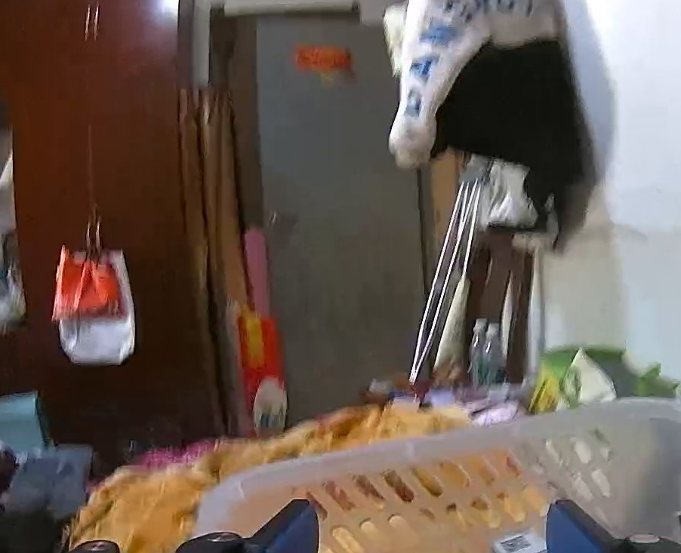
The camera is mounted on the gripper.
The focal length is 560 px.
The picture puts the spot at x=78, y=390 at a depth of 2.23 m.
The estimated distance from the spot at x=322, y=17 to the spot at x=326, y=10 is 0.05 m.
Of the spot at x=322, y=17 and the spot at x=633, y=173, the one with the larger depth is the spot at x=322, y=17.
